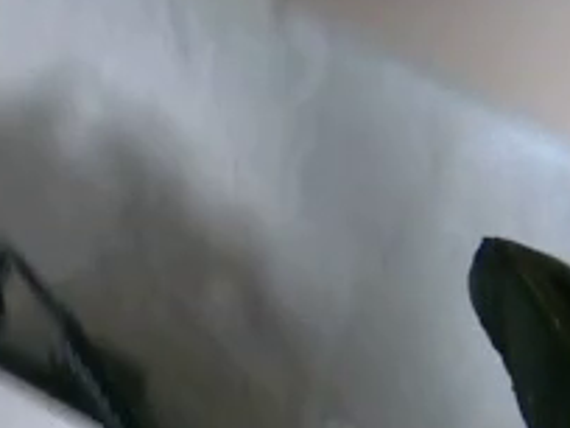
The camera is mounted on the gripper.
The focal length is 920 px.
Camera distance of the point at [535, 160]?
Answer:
approx. 0.619 m
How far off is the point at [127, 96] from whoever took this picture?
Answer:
approx. 0.631 m
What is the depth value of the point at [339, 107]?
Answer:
approx. 0.621 m
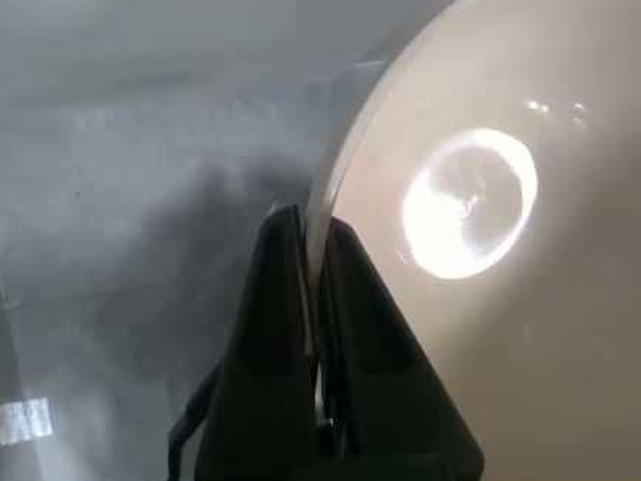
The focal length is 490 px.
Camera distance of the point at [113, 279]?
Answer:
approx. 0.594 m
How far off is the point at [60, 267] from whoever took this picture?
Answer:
approx. 0.578 m
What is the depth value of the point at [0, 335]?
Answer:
approx. 0.575 m
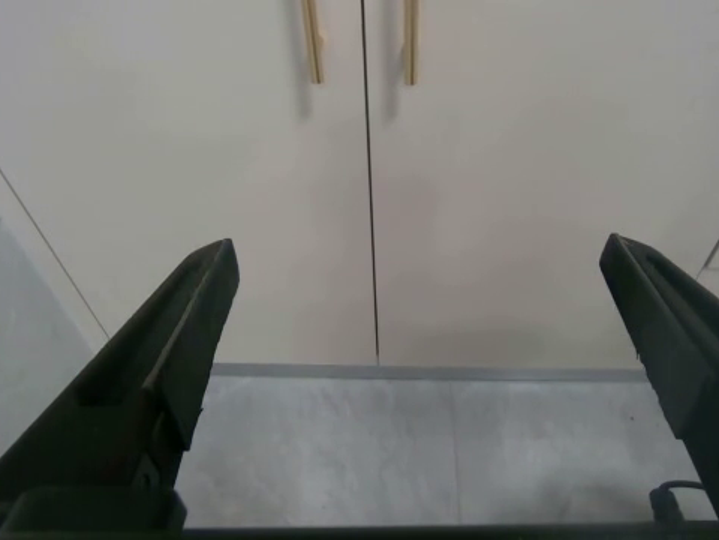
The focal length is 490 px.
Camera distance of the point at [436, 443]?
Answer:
approx. 0.731 m
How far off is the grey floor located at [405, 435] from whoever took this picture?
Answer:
approx. 0.743 m
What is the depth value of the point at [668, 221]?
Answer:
approx. 0.495 m
